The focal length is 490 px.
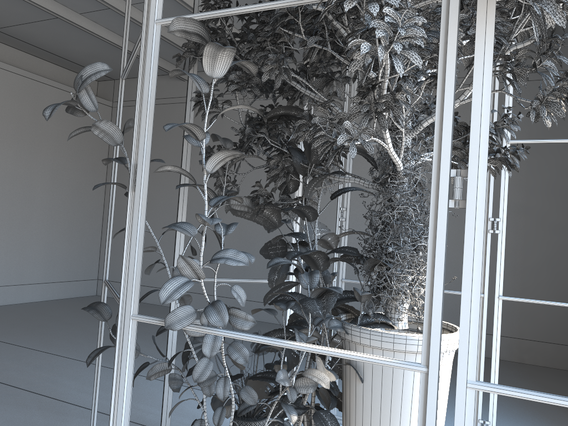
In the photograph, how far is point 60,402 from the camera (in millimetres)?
3964

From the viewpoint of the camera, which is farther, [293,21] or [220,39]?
[220,39]

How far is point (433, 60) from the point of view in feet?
5.26

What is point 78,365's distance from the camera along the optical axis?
5.00m

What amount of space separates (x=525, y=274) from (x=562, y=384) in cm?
146

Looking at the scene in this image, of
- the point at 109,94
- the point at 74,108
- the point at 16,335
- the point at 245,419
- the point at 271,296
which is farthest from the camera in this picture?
the point at 109,94

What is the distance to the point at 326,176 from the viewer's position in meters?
2.47

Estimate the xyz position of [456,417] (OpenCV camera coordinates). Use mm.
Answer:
(463, 550, 1319)

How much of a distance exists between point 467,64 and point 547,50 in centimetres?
79

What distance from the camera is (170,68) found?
8619 mm

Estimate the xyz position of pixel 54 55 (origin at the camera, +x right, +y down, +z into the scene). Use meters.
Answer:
(-4.04, -2.78, 8.65)

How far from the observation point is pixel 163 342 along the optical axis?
622cm

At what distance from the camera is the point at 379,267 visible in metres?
2.23

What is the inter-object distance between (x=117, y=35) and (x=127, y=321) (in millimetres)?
6744

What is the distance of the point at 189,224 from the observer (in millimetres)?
1647

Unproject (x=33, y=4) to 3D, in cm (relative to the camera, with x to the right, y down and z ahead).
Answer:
(-320, -266, 628)

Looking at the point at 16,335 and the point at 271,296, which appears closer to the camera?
the point at 271,296

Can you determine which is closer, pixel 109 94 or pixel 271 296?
pixel 271 296

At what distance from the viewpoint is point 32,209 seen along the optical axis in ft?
27.5

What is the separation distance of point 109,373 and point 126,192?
10.7 feet

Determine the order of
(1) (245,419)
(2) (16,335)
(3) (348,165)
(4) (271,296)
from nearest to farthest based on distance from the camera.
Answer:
(4) (271,296), (1) (245,419), (3) (348,165), (2) (16,335)

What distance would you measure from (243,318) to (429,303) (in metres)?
0.65

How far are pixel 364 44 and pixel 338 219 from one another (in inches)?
106
